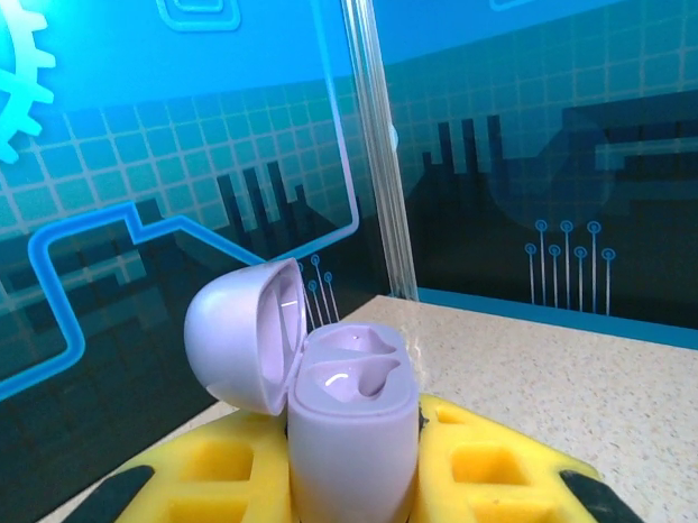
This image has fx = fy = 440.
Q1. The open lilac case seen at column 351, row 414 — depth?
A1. 2.3 in.

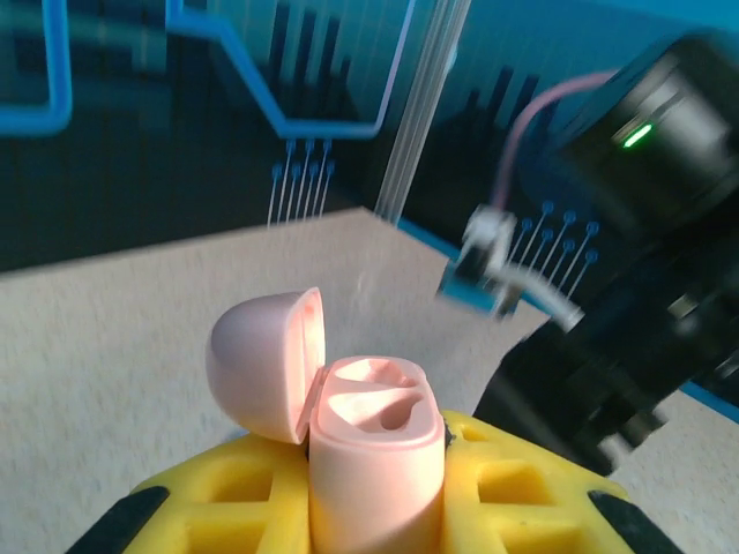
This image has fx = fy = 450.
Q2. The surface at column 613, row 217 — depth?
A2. 8.0 in.

